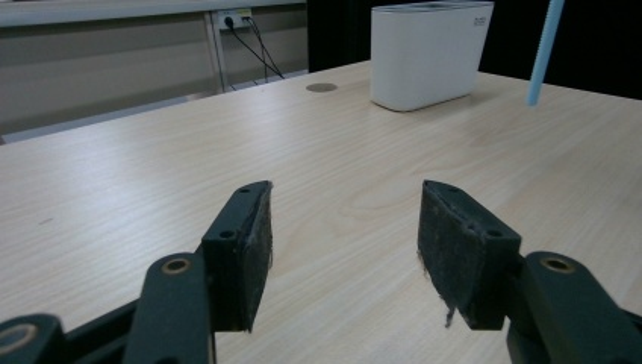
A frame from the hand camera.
Prompt: Need depth of the holder at column 427, row 52 from the camera.
a. 36.7 centimetres
b. 294.8 centimetres
c. 73.5 centimetres
d. 147.2 centimetres
Response: a

Prompt: Find which of point column 292, row 343 and point column 103, row 81 lies farther from the camera.
a. point column 292, row 343
b. point column 103, row 81
Response: b

Prompt: Looking at this photo, is point column 223, row 310 or point column 188, row 78 farther from where the picture was taken?
a. point column 223, row 310
b. point column 188, row 78
Response: b

Prompt: What margin of depth does point column 161, row 87 have over point column 168, row 349?
a. 47.7 centimetres
b. 147.8 centimetres
c. 83.9 centimetres
d. 260.2 centimetres
Response: b

Prompt: Find the distance between point column 604, row 334 and the camera.
a. 10.9 centimetres
b. 5.0 centimetres
Response: b

